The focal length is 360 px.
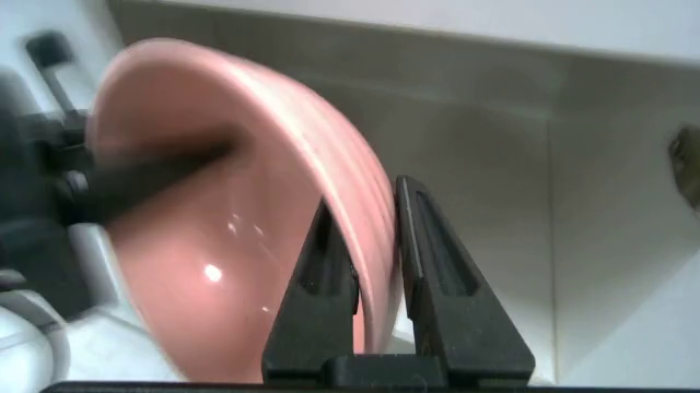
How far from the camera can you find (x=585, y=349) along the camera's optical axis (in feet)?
1.01

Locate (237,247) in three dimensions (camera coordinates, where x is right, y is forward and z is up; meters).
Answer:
(-0.056, 0.187, -0.026)

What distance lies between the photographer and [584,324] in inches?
12.75

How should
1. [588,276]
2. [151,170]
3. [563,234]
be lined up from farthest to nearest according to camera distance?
[563,234], [588,276], [151,170]

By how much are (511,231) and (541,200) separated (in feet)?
0.27

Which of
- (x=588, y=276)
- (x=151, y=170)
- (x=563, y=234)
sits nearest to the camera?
(x=151, y=170)

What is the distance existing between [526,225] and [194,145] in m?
0.47

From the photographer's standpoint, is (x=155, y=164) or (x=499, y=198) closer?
(x=155, y=164)

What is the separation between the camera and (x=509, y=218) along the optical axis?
0.52 meters

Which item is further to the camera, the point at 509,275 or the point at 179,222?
the point at 509,275

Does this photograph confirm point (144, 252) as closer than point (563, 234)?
Yes

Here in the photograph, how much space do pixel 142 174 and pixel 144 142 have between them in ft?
0.05

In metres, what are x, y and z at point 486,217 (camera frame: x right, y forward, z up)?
(0.203, 0.517, -0.030)

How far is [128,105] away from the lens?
0.478ft

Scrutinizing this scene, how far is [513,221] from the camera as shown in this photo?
51.3cm

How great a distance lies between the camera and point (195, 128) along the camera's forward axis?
0.17 meters

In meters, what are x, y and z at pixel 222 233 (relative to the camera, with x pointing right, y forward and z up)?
(-0.064, 0.185, -0.019)

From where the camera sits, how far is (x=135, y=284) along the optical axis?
0.568 feet

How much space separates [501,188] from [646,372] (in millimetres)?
353

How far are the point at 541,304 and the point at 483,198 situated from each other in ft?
0.59

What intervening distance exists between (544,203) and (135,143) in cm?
53.4

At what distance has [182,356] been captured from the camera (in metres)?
0.17

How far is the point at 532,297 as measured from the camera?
0.42 meters
